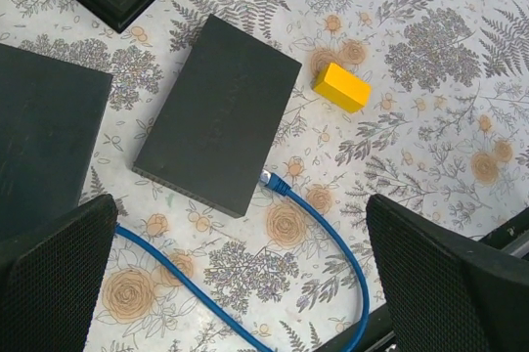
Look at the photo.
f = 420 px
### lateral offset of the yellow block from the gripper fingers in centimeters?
9.1 right

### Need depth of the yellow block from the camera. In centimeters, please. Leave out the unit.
41.3

